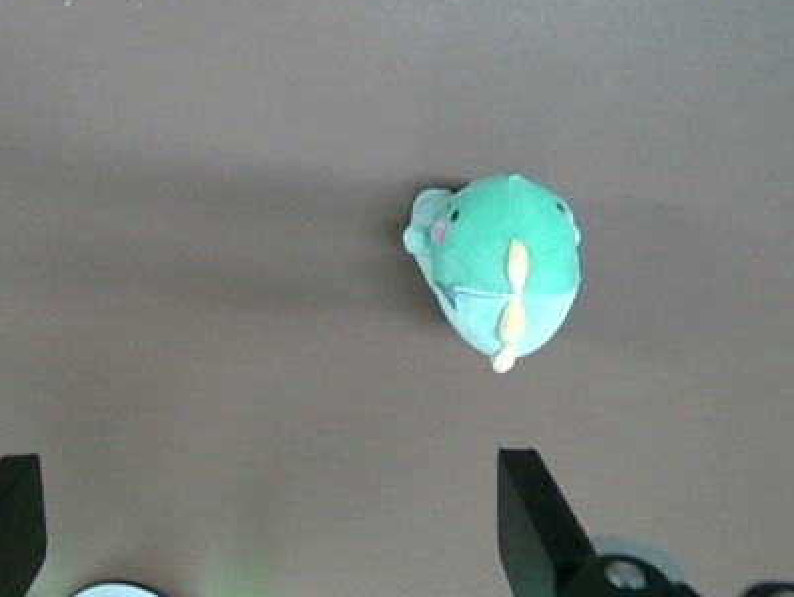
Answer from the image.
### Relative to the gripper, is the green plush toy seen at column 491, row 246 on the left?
No.

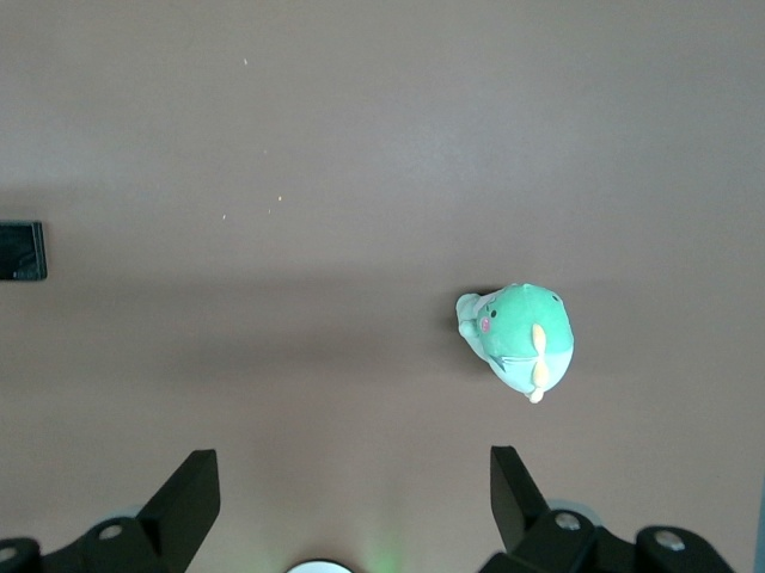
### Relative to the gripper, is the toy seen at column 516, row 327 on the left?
No.

